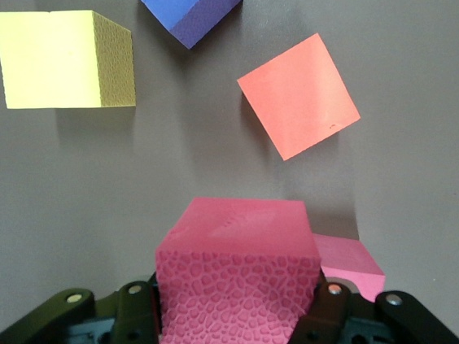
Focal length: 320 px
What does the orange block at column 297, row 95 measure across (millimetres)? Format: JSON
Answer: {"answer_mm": 58}
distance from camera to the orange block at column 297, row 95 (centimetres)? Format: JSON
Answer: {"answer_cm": 20.5}
